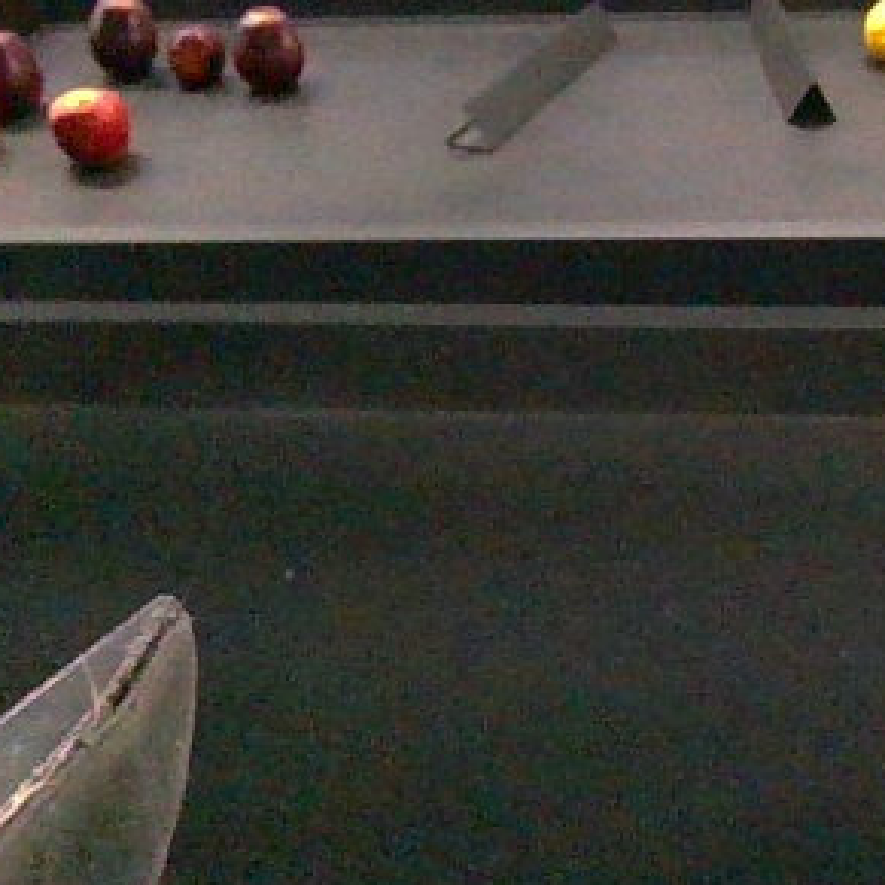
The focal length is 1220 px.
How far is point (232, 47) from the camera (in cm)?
140.8
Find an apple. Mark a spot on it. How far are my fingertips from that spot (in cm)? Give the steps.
Where the fingertips would meet: at (685, 651), depth ≈ 10.0 cm
Apple: at (86, 120), depth ≈ 112.7 cm
Forward = object depth - fingertip depth = 112.7 - 10.0 = 102.7 cm
Right of the fingertips ≈ -47.8 cm
Down from the fingertips ≈ -26.5 cm
Distance = √(forward² + right² + down²) = √(102.7² + (-47.8)² + (-26.5)²) = 116.3 cm
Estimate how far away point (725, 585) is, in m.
0.689
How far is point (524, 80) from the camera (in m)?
1.272
